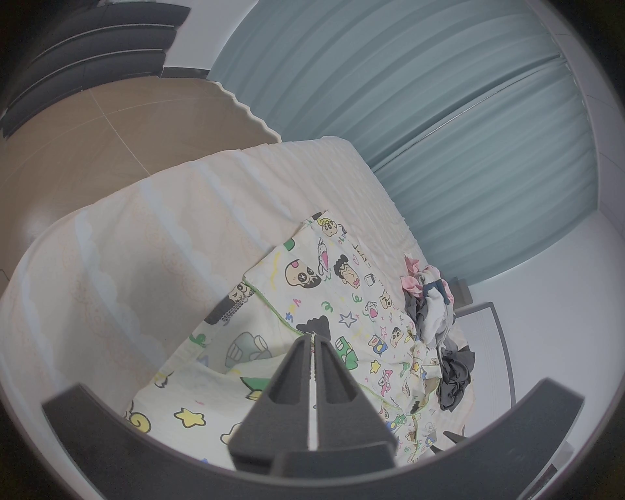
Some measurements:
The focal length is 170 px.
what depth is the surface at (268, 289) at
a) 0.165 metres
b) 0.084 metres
a

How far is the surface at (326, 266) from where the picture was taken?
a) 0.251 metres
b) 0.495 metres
a

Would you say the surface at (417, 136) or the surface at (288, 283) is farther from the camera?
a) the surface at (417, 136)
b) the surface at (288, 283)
a

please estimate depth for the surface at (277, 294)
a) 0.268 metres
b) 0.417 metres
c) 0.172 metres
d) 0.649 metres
c

